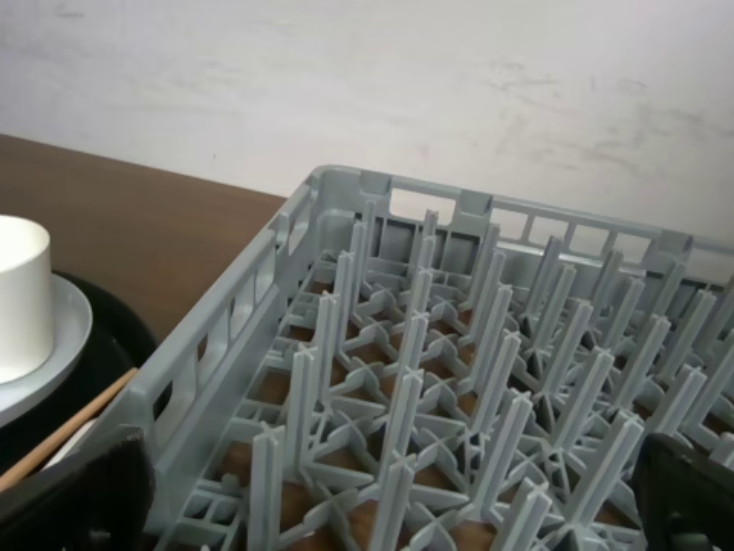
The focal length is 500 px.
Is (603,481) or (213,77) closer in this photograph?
(603,481)

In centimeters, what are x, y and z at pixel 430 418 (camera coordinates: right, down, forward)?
(4.1, 9.1, 31.5)

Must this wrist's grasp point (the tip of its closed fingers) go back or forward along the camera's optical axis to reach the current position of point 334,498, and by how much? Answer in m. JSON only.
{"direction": "forward", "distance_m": 0.158}

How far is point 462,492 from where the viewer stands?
278 millimetres

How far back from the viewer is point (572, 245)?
0.550 m

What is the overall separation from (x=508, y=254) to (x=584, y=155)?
17.0cm

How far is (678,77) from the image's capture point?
48.5 centimetres

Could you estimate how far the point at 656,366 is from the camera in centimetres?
39.8

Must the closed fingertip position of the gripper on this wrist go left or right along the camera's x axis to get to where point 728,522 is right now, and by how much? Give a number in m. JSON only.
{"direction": "right", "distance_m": 0.048}

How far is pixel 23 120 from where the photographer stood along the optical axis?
691 mm

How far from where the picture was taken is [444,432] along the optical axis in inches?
12.25

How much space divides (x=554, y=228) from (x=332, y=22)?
0.328m

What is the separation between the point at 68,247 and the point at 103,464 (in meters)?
0.462

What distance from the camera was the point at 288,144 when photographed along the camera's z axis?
0.617 meters

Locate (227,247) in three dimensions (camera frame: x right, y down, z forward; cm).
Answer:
(-14.3, -2.9, 51.6)

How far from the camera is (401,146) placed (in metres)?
0.584

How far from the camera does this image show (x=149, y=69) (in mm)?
616

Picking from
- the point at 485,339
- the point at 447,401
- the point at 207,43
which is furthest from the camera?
the point at 207,43

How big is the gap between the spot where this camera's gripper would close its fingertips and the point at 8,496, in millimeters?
58

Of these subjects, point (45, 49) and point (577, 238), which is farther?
point (45, 49)

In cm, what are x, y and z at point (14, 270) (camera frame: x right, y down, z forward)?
(-18.7, -0.3, 26.9)

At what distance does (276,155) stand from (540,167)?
320mm

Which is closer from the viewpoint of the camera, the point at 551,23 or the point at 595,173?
the point at 551,23

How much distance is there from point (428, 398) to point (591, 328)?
0.188 m

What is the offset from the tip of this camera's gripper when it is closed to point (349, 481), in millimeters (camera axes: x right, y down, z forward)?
(-13, 77, 174)

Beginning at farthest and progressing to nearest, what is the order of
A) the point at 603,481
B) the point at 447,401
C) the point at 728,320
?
the point at 728,320 → the point at 447,401 → the point at 603,481

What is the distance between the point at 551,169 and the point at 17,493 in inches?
22.45
